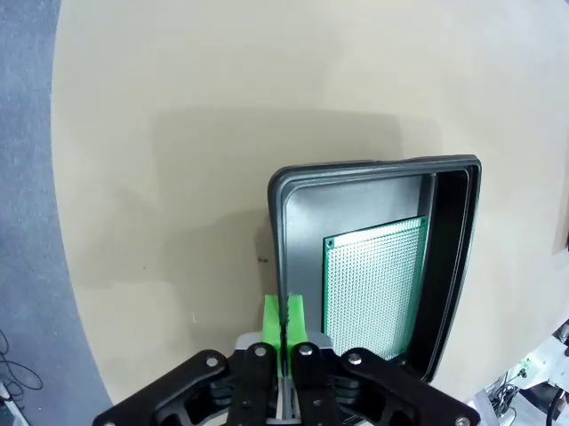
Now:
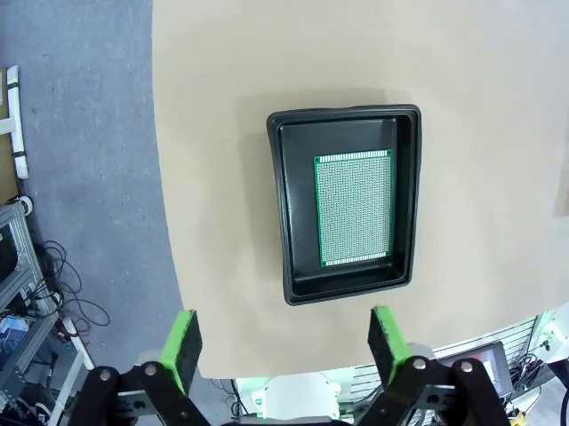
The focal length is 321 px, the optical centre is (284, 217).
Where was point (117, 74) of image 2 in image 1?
[38, 104]
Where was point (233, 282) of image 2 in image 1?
hidden
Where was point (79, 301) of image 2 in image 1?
[8, 363]
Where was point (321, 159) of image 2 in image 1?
[336, 241]
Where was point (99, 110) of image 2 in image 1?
[17, 146]
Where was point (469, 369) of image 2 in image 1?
on the gripper
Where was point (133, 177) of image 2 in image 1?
[54, 225]
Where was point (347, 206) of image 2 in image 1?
[365, 301]
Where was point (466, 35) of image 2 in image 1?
[500, 61]
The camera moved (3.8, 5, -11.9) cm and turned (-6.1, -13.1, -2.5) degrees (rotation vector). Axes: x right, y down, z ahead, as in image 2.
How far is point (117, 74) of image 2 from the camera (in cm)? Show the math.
Same point in image 1: (38, 104)
Lens distortion: too large to triangulate
Depth by eye: about 96.2 cm
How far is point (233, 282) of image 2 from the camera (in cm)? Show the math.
Same point in image 1: hidden, so can't triangulate
Depth by eye: about 34.0 cm
